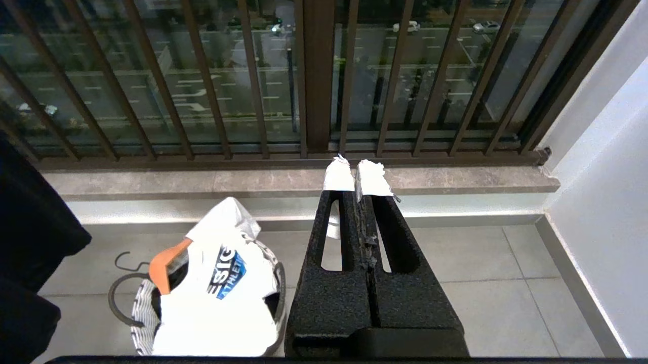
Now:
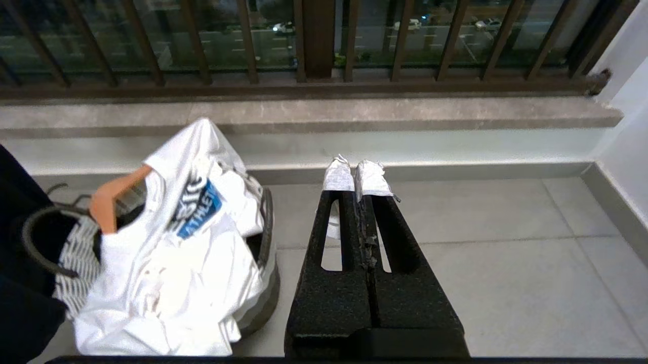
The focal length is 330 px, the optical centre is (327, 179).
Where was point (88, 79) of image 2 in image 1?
[132, 153]
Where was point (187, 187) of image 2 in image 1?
[220, 257]
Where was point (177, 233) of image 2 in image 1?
[216, 296]
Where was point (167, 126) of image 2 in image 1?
[196, 192]
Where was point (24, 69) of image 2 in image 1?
[83, 146]
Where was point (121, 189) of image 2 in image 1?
[171, 258]
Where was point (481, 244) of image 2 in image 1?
[448, 285]
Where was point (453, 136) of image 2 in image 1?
[427, 197]
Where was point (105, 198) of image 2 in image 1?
[160, 265]
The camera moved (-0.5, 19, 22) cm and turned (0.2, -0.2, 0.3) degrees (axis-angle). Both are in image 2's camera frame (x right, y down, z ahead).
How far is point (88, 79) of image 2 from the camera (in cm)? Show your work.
Same point in image 1: (132, 153)
Lens distortion: small
Without the rotation = (132, 153) rotated by (-0.2, 0.2, -0.3) degrees = (133, 155)
Parallax in y = 155 − 79 = 76 px
Pixels from centre = 155 − 179 = -24 px
Depth = (focal length × move down − pixels from centre × move ahead) / parallax = (330 × 19 − (-24) × 22) / 76 = (6270 − (-528)) / 76 = 6798 / 76 = 89.4 cm
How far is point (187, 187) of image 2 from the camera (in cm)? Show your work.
Same point in image 1: (220, 257)
Lens distortion: small
Without the rotation = (220, 257) rotated by (-0.2, 0.2, -0.3) degrees = (222, 259)
Parallax in y = 259 − 187 = 72 px
Pixels from centre = 259 − 179 = 80 px
Depth = (focal length × move down − pixels from centre × move ahead) / parallax = (330 × 19 − 80 × 22) / 72 = (6270 − 1760) / 72 = 4510 / 72 = 62.6 cm
